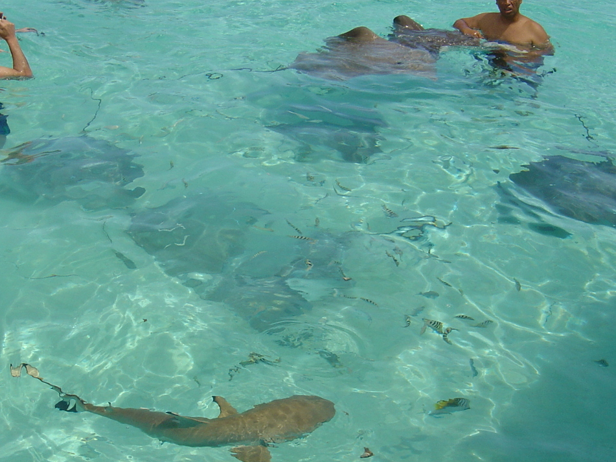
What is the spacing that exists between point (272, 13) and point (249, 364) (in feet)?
25.8

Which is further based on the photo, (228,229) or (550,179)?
(550,179)

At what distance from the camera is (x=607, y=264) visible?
5.67 m

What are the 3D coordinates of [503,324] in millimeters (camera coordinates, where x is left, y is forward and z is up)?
(-1455, 4898, -706)

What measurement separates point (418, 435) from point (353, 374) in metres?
0.62

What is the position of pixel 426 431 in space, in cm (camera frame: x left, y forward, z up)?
(-73, 395, -123)

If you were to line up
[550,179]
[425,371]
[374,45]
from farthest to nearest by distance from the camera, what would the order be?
[374,45] → [550,179] → [425,371]

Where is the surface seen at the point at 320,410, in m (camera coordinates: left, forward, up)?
(-0.07, 3.88, -1.08)

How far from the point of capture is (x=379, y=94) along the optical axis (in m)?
8.42

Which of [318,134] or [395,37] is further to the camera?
[395,37]

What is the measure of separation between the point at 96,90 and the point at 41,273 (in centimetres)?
353

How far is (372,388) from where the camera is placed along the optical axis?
4.22 m

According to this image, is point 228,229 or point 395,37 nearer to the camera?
point 228,229

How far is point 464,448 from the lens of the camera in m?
3.86

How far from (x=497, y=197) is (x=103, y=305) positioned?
12.6 ft

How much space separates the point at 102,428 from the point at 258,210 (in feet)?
8.70

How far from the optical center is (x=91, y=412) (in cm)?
388

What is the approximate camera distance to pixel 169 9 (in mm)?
10750

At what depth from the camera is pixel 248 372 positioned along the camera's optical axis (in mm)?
4239

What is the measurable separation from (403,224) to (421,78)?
3.58 m

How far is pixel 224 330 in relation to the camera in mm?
4571

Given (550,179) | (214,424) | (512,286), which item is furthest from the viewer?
(550,179)

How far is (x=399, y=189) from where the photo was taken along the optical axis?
6465mm
